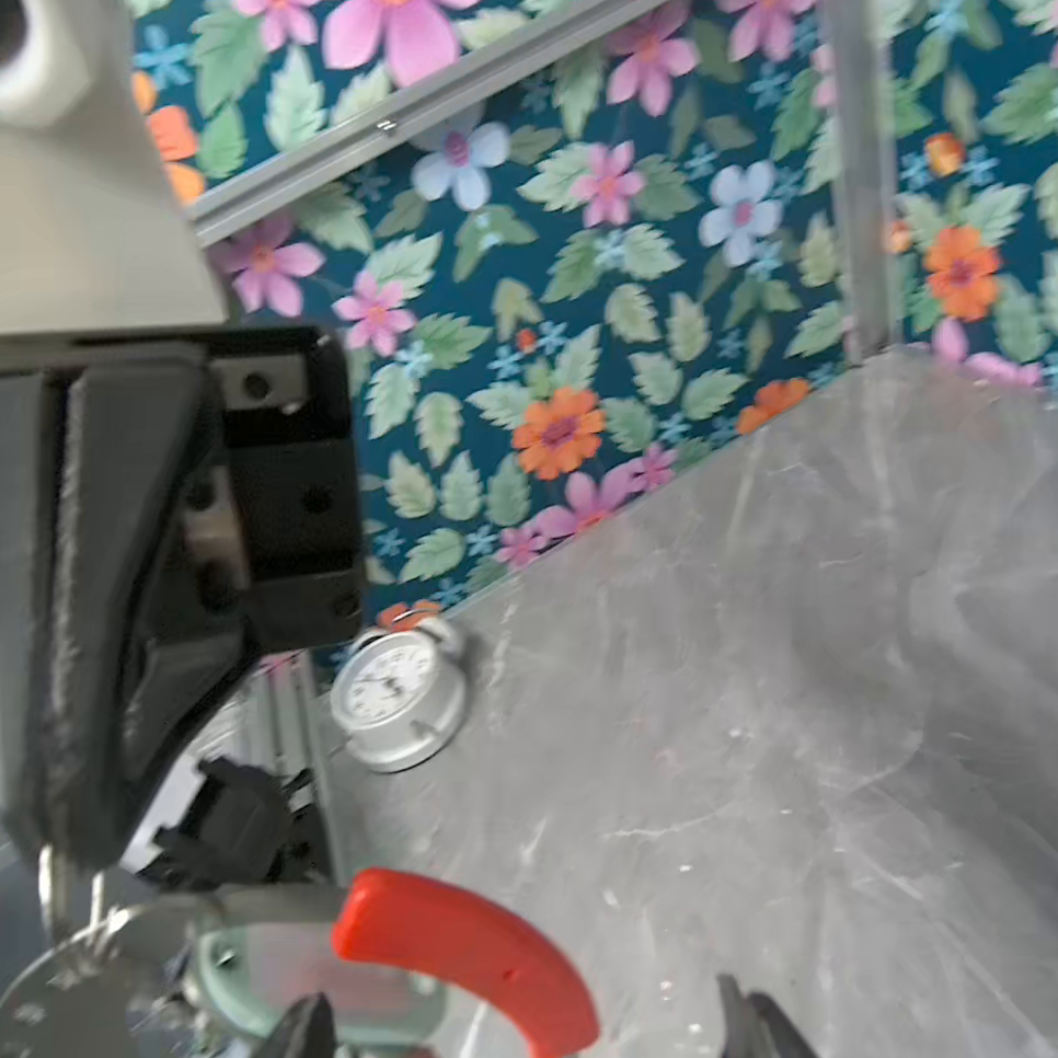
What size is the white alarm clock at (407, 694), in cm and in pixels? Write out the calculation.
Actual size ≈ 12.0 cm
Opposite edges: (331, 712), (466, 682)
Size in pixels = √((466 - 331)² + (712 - 682)²) = 138 px
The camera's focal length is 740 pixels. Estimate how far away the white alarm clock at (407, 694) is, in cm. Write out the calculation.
Depth = focal length × actual size / size in pixels = 740 × 12.0 / 138 = 64.3 cm
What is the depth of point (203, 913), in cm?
12.4
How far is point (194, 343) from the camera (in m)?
0.154
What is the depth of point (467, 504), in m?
0.799
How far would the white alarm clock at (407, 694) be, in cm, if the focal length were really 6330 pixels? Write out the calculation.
Depth = focal length × actual size / size in pixels = 6330 × 12.0 / 138 = 550.4 cm
